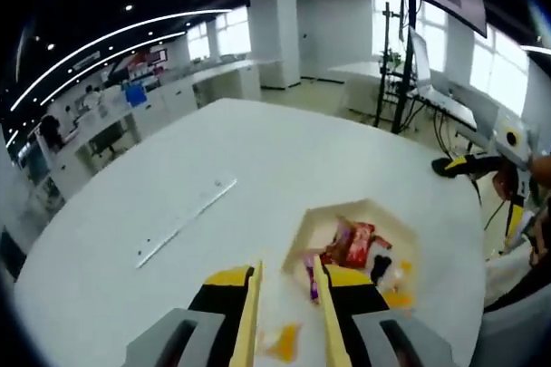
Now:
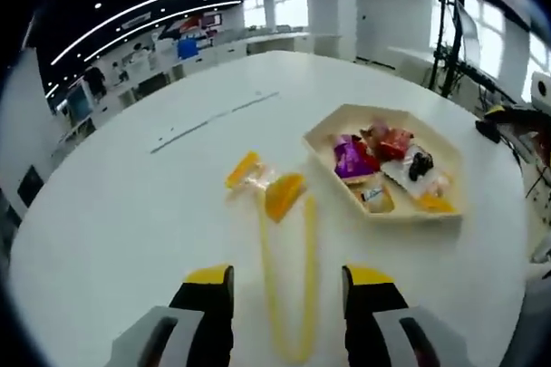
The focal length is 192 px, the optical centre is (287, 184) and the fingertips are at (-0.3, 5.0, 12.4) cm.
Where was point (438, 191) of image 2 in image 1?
[395, 287]
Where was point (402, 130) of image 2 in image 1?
[363, 225]
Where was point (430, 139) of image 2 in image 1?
[389, 225]
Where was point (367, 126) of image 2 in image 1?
[332, 234]
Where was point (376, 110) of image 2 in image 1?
[338, 207]
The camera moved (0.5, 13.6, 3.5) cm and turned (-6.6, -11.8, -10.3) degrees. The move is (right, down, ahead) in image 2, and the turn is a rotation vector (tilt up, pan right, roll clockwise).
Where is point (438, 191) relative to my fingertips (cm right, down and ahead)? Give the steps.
Same point in image 1: (395, 287)
Lens distortion: too large to triangulate
Estimated depth ~ 15.4 cm
Right of the camera ~ 15.6 cm
Down from the camera ~ 0.7 cm
Offset = (right, down, depth) - fingertips = (15.6, 0.7, 15.4) - (-0.3, 5.0, 12.4) = (15.9, -4.3, 3.0) cm
Between the fingers? no
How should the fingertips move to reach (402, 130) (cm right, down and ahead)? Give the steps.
Same point in image 1: (363, 225)
Lens distortion: too large to triangulate
Estimated depth ~ 21.7 cm
Right of the camera ~ 15.5 cm
Down from the camera ~ -7.2 cm
Offset = (right, down, depth) - fingertips = (15.5, -7.2, 21.7) - (-0.3, 5.0, 12.4) = (15.8, -12.2, 9.3) cm
Between the fingers? no
